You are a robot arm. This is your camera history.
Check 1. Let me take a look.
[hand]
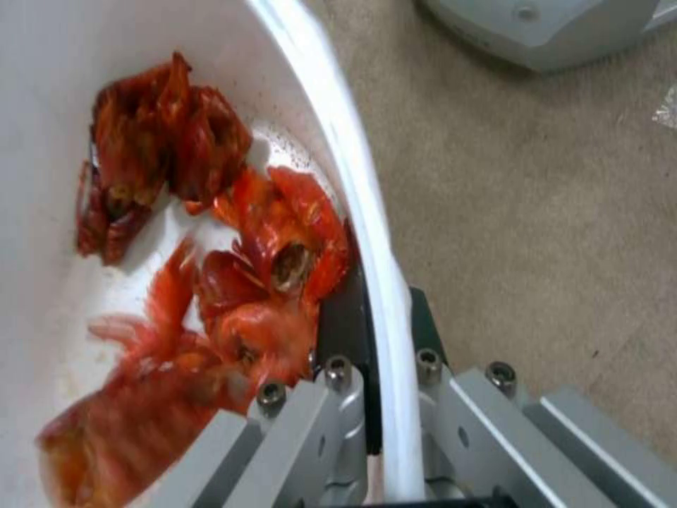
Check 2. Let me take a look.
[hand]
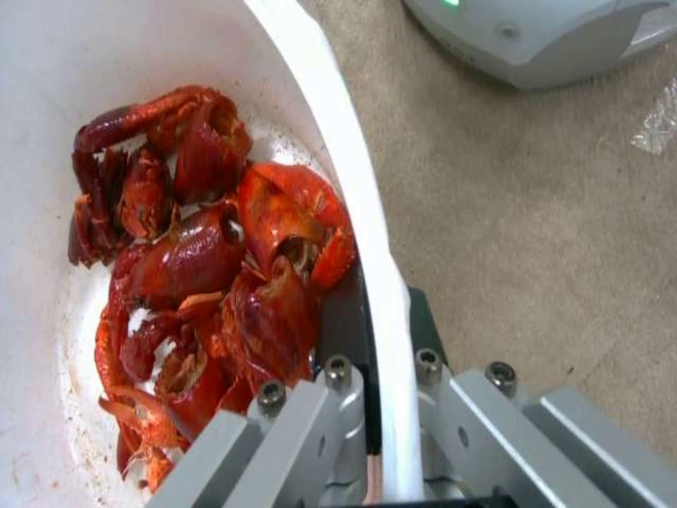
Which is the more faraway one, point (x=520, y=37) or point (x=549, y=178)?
point (x=549, y=178)
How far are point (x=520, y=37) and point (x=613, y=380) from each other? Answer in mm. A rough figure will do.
460
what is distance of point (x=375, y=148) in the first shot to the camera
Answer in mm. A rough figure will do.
727
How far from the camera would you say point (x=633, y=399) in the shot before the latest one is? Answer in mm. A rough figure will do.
579
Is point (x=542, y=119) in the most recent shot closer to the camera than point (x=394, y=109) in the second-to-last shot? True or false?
True
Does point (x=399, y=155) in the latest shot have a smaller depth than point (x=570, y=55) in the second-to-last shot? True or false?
False
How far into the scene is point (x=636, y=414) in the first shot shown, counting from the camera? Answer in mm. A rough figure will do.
581
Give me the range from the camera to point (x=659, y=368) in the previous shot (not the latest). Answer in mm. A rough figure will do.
567
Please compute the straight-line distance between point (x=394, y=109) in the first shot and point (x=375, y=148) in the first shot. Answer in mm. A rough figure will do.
72
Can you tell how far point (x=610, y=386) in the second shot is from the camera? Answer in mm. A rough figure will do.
585
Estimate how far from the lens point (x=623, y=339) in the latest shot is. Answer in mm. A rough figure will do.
578
